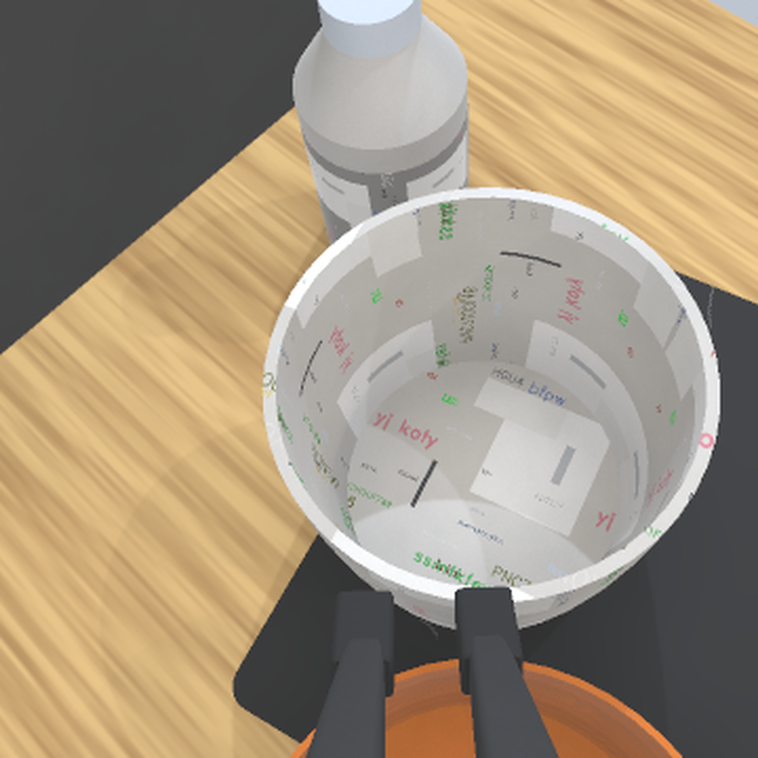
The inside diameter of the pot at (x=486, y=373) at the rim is 11 cm.
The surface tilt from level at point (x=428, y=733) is 0°.
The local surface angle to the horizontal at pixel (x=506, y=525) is 0°.
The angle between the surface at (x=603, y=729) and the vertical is 8°.
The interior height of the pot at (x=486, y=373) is 9 cm.
